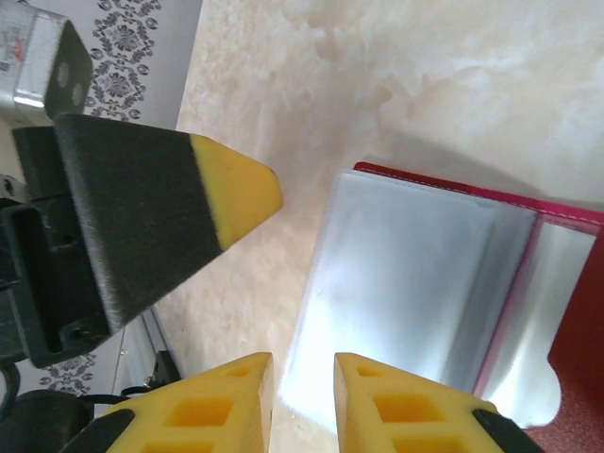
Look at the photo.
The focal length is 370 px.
The spot at x=176, y=241 is how far from the camera (millimetres)? Digits only.
104
How much distance separates the camera from the spot at x=327, y=123 (millimetres)? Digits only.
209
Would the spot at x=25, y=26 be more than 200 mm from the camera in this shot?
no
Could you check if the spot at x=197, y=186 is closer to the camera than 82 mm?
no
what depth is the spot at x=52, y=20 at
(in millimetres) Digits only.
140
The spot at x=83, y=70 is how far from the camera (millimetres)? Digits only.
165
